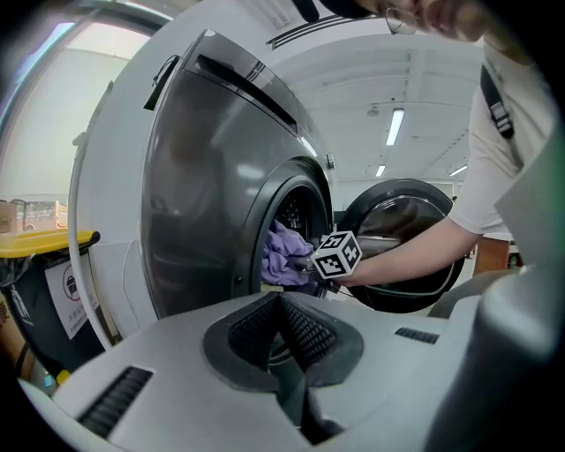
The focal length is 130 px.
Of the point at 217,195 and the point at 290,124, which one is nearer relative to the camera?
the point at 217,195

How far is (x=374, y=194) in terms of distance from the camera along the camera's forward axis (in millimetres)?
397

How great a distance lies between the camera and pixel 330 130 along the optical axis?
2.605 m

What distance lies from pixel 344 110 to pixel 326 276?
3007 millimetres

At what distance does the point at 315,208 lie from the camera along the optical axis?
39.8cm

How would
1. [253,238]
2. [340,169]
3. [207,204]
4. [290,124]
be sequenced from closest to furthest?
1. [207,204]
2. [253,238]
3. [290,124]
4. [340,169]

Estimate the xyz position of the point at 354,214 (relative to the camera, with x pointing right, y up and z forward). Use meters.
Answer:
(0.260, 0.040, 0.448)

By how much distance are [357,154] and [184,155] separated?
4.744 m

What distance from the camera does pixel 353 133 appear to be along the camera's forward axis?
8.506ft

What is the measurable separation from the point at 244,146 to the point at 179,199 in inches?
3.38

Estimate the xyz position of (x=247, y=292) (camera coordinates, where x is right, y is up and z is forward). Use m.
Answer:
(-0.040, -0.077, 0.144)

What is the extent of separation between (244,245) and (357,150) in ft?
14.635

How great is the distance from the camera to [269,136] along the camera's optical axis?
156 millimetres

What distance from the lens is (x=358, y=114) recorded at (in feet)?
6.339

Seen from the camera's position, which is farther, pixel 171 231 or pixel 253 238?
pixel 253 238

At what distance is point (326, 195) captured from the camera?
0.413 meters

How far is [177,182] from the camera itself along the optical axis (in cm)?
8.3

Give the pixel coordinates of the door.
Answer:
(405,230)
